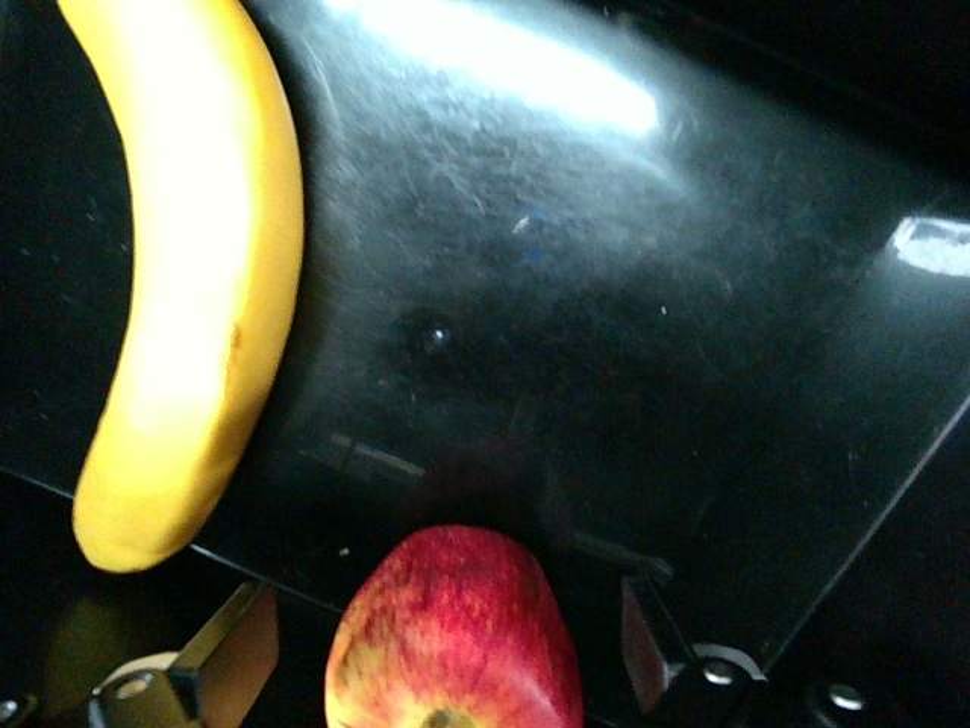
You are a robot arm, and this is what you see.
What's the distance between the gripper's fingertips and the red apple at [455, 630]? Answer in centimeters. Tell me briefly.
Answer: 1.6 centimeters in a straight line.
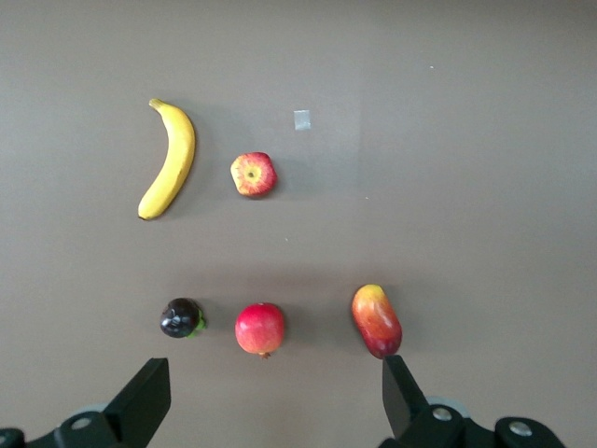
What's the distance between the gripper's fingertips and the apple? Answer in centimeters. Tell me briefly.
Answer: 38.9 centimeters in a straight line.
